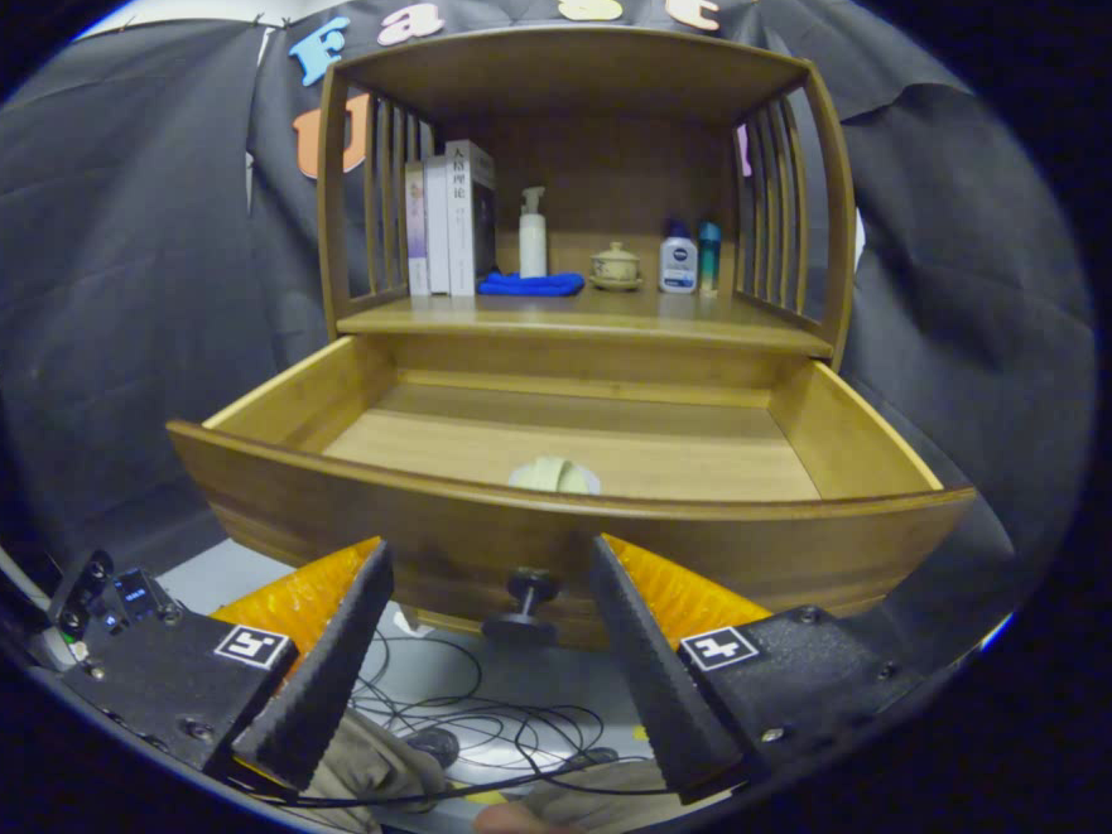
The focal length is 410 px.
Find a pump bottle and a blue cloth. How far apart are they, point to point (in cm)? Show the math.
Pump bottle: pixel (534, 235), depth ≈ 61.9 cm
Blue cloth: pixel (530, 284), depth ≈ 56.4 cm
Gap across the image ≈ 11.6 cm
Depth gap = 61.9 - 56.4 = 5.5 cm
Total distance = √(gap across the image² + depth gap²) = √(11.6² + 5.5²) = 12.8 cm
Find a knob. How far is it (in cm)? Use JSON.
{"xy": [529, 601], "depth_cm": 15.5}
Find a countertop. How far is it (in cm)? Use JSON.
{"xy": [564, 319], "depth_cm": 39.5}
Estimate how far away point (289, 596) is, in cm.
9.1
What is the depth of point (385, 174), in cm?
46.8
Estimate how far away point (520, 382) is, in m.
0.515
